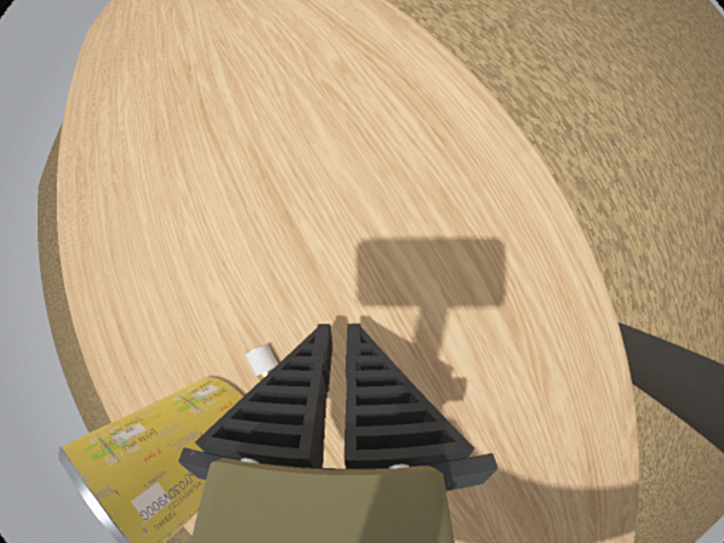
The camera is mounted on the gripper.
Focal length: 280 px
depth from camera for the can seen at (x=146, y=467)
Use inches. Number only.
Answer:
2.9
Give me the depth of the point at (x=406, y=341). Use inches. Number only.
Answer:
5.1
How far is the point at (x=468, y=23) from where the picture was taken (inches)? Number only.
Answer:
30.6
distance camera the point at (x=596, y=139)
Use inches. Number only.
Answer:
27.3
